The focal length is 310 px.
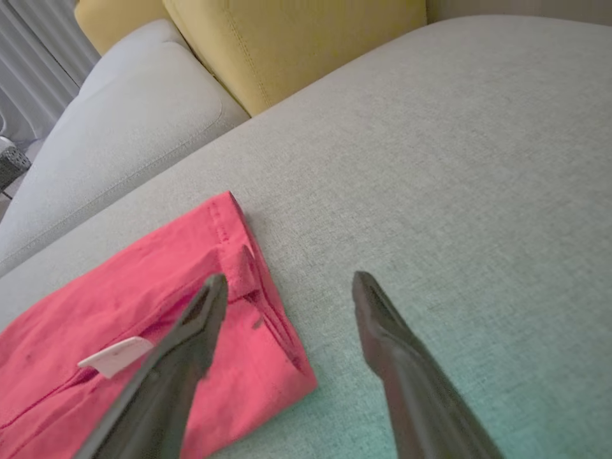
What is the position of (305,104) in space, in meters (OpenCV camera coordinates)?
(-0.001, -0.128, 0.336)

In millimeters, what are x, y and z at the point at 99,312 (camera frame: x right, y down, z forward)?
(-128, 51, 182)

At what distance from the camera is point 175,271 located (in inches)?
7.34

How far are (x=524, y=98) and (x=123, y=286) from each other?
0.29 meters

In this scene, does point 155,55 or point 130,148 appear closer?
point 130,148

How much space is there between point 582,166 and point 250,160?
225 mm

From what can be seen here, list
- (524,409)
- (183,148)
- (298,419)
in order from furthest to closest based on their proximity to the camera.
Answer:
(183,148)
(298,419)
(524,409)

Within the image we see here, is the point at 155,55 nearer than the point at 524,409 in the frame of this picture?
No

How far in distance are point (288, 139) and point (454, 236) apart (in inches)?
6.88

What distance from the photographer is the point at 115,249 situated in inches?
10.44

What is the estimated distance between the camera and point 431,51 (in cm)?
32.4

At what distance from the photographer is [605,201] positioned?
150 millimetres

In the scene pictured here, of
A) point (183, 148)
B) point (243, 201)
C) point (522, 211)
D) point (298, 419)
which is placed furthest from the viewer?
point (183, 148)

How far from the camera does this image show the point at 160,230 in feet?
0.69

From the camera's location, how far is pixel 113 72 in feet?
3.86

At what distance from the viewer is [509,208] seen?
163mm

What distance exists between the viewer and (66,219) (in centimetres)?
49.8

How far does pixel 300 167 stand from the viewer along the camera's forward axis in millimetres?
247

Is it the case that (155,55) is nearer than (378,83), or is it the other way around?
(378,83)

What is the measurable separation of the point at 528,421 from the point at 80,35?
390.2 cm

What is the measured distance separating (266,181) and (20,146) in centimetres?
403.7

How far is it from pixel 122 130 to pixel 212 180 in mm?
422

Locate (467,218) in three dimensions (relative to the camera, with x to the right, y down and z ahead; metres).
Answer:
(0.082, -0.005, 0.167)
